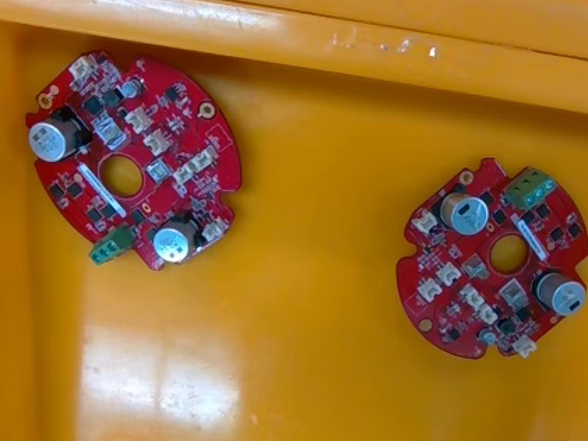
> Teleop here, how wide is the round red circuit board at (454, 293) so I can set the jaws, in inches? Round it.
4
